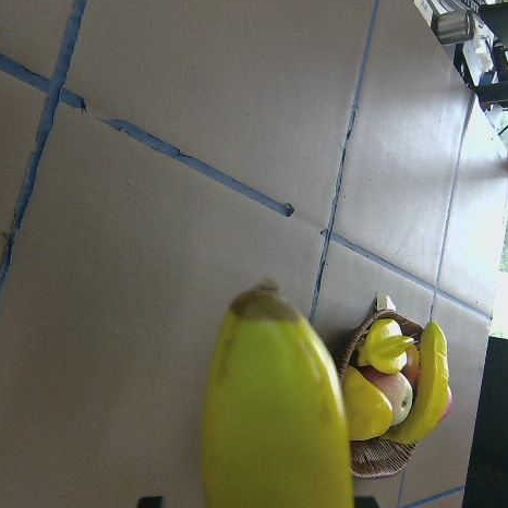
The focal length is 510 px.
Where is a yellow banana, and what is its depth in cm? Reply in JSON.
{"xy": [425, 414], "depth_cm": 68.5}
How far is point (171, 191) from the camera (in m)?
0.45
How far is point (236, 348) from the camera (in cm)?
17.8
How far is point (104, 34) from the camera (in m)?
0.39
